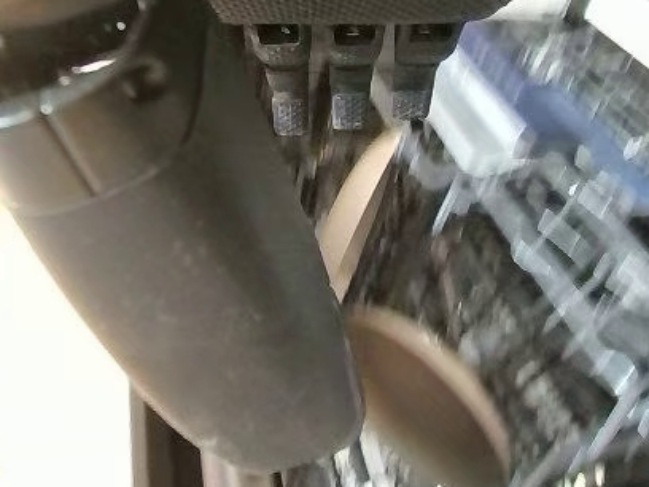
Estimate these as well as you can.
Who's closer to the camera, the surface at (x=233, y=69) or the surface at (x=156, y=403)?
Answer: surface at (x=233, y=69)
distance from camera to the surface at (x=250, y=312) (mm)? Digits only.
Answer: 69
Need to know how much deeper the surface at (x=225, y=417) is than the surface at (x=237, y=85). [mm] Digits only.
Answer: 22
From this vantage point, how far off is the surface at (x=274, y=354) (mm)? Digits only.
Answer: 76
